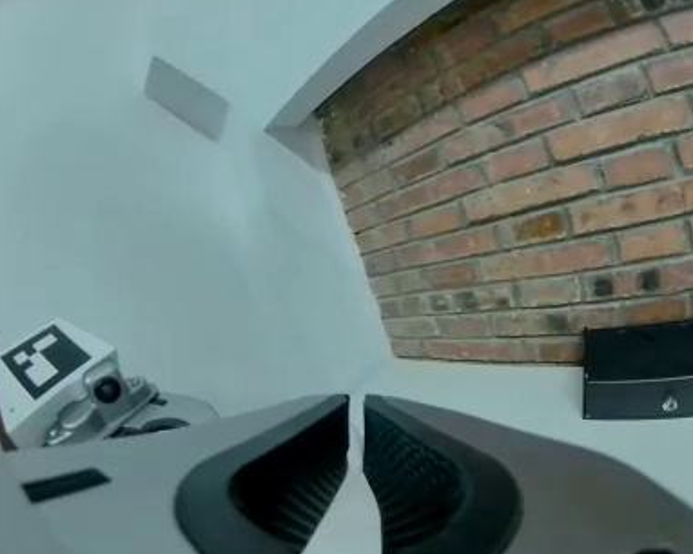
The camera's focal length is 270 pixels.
1. What is the depth value of pixel (x=173, y=298)? Reply in plain English.
The distance from the camera to pixel (x=173, y=298) is 56.5 cm.
2. Which one's nearer, pixel (x=396, y=98) or pixel (x=566, y=347)? Reply in plain English.
Of pixel (x=396, y=98) and pixel (x=566, y=347), the camera is closer to pixel (x=566, y=347).
3. What depth would a depth sensor at the camera report for the table at (x=510, y=398)? Reply in plain English.
From the lens, the table at (x=510, y=398) is about 41.3 cm away.
4. What's the camera-distance offset of pixel (x=307, y=271) beyond pixel (x=147, y=405)? Reply in plain English.
The camera's distance to pixel (x=307, y=271) is greater than its distance to pixel (x=147, y=405) by 46.7 cm.
